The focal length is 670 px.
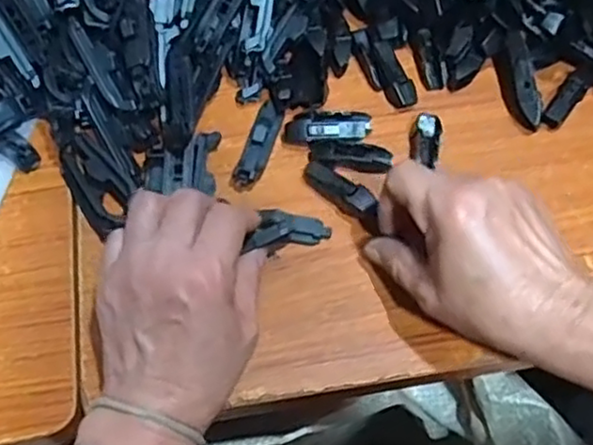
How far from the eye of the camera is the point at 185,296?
0.331 metres

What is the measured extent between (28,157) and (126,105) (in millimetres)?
76

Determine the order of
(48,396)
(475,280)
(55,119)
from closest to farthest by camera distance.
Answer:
1. (475,280)
2. (48,396)
3. (55,119)

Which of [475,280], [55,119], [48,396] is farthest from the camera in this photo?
[55,119]

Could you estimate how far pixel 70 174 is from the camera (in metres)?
0.433

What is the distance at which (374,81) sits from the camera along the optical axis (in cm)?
48.1

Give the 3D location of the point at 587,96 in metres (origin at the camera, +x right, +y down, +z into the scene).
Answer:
(0.206, -0.089, 0.483)

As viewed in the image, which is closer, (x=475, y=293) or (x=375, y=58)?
(x=475, y=293)

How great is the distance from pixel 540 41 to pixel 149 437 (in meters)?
0.368

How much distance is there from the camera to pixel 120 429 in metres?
0.325

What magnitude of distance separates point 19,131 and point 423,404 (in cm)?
37.5

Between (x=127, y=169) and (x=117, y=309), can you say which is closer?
(x=117, y=309)

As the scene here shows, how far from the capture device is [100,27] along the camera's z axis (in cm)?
42.6

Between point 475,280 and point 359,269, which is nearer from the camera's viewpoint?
point 475,280

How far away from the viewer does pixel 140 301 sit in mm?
338

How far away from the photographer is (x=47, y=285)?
412 mm

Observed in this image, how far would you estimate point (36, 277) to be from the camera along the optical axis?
1.359ft

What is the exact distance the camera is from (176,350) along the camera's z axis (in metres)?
0.331

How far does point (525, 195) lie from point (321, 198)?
0.436 feet

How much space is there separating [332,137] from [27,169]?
8.10 inches

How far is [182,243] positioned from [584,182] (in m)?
0.270

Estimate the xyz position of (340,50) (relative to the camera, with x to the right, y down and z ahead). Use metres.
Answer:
(0.032, -0.124, 0.483)

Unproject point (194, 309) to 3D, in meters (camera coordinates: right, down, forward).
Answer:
(-0.051, 0.043, 0.332)
